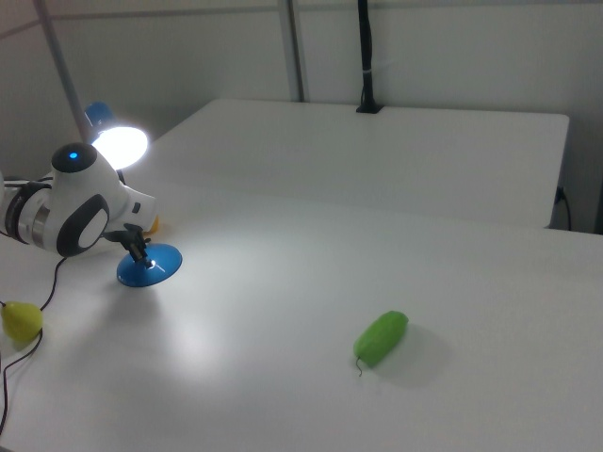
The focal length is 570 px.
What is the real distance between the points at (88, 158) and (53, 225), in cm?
11.7
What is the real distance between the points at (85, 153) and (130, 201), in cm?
14.2
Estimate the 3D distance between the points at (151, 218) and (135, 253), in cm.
13.3
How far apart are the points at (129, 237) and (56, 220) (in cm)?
21.0
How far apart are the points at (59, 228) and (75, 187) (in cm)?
6.7
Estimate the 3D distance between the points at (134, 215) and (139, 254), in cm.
12.6
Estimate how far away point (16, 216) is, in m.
0.899
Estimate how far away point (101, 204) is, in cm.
93.0
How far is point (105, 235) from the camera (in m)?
1.068
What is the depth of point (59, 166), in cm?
89.2
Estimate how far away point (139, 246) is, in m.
1.168
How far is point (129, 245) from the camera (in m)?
1.106
